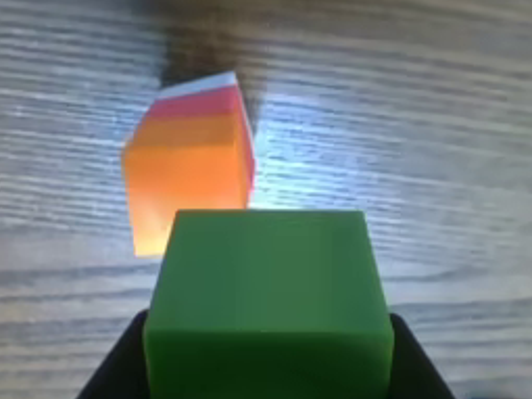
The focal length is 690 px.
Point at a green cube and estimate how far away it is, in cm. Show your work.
Location: (270, 324)
Endpoints: (147, 359), (391, 359)
Size in the image = 391 - 147 = 244 px
Physical size ≈ 2.6 cm
Distance = focal length × physical size / size in the image = 690 × 2.6 / 244 = 7.4 cm
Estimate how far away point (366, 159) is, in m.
0.23
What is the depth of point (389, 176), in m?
0.23
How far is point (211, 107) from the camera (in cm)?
18.4
